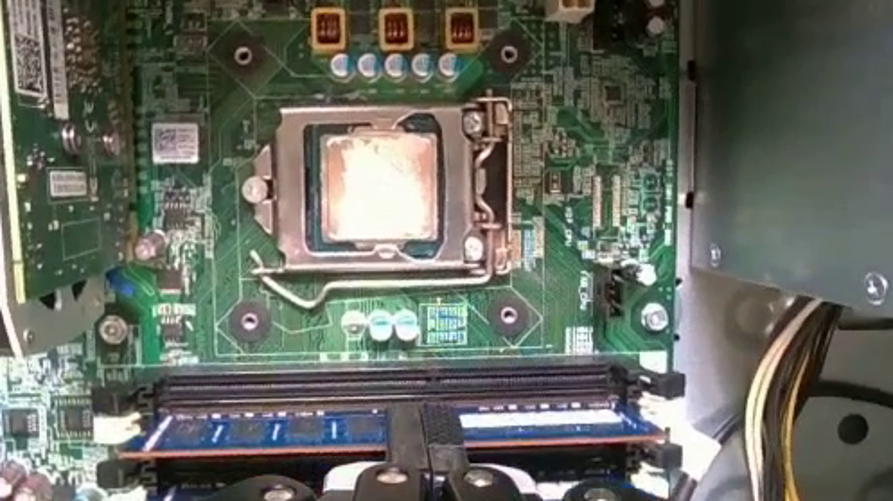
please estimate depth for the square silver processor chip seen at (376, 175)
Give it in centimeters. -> 19.8 centimeters.
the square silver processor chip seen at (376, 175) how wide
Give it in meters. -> 0.032 meters.
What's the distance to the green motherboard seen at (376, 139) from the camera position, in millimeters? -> 197 millimeters.
